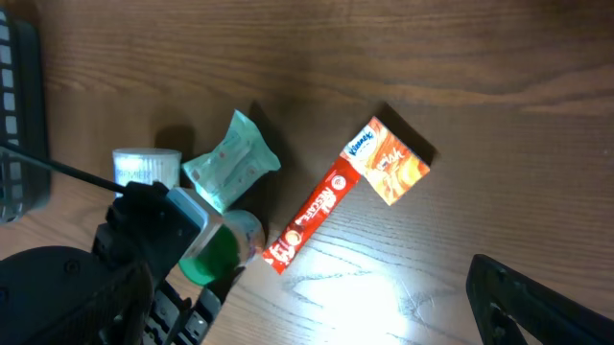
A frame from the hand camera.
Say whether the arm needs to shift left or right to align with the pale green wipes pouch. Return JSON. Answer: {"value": "left"}
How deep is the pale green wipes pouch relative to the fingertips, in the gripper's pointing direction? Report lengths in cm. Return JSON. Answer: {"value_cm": 25.9}
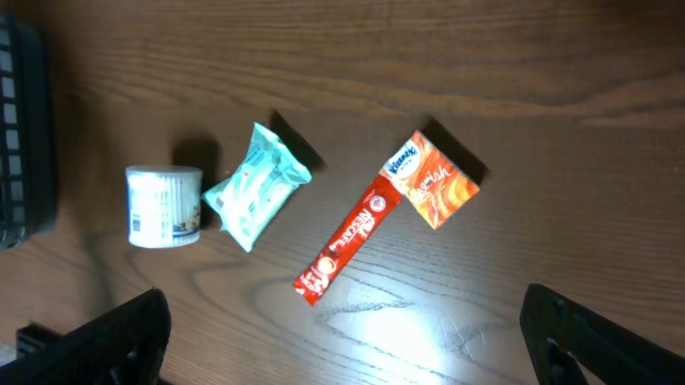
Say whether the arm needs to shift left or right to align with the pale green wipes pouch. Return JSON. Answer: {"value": "left"}
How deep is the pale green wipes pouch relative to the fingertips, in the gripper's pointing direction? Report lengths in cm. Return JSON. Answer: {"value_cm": 25.9}
